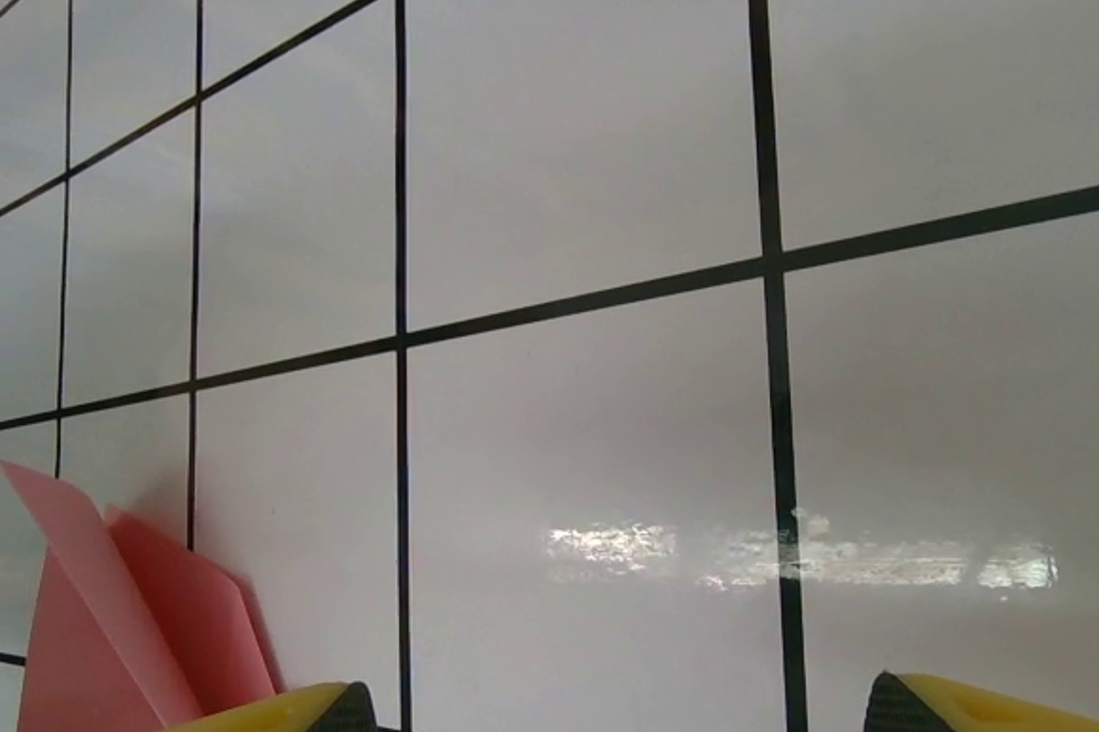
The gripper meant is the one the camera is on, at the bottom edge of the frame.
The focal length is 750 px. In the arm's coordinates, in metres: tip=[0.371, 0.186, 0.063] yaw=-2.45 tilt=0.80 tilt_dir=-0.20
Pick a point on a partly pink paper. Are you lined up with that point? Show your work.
Partly pink paper: pixel (195, 604)
Where the gripper would land if lowered straight down: (772, 661)
Gap right in the image ≈ -0.190 m
Gap up in the image ≈ 0.004 m
Image right, in the arm's axes = (cos(yaw), sin(yaw)) = (cos(-2.45), sin(-2.45)) = (-0.770, -0.638)
Image up, in the arm's axes = (-sin(yaw), cos(yaw)) = (0.638, -0.770)
Move = gap right * image right + gap up * image up = -0.190 * (-0.770, -0.638) + 0.004 * (0.638, -0.770) = (0.149, 0.118) m
Target = tip + move = (0.371, 0.186) + (0.149, 0.118) = (0.520, 0.304) m
Length of the move = sqrt(0.149^2 + 0.118^2) = 0.190 m
Lined up (within 0.02 m)? 0.190 >= 0.02, so no
